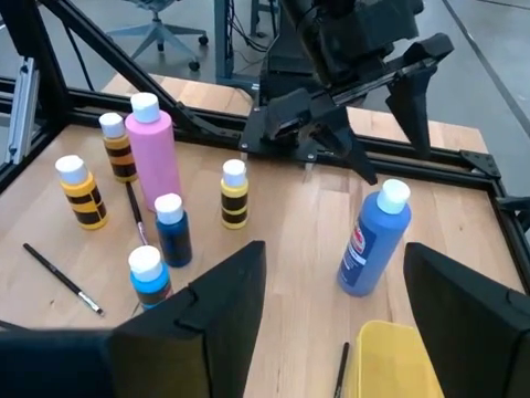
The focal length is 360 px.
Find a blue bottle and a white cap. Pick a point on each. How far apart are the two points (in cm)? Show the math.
Blue bottle: at (384, 216), depth ≈ 34.9 cm
White cap: at (393, 194), depth ≈ 33.9 cm
Gap in the image plane ≈ 2.2 cm
Depth gap = 34.9 - 33.9 = 1.0 cm
Total distance = sqrt(gap in the image plane^2 + depth gap^2) = sqrt(2.2^2 + 1.0^2) = 2.4 cm
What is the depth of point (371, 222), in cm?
35.4
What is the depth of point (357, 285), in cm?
42.6
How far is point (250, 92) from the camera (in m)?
0.712
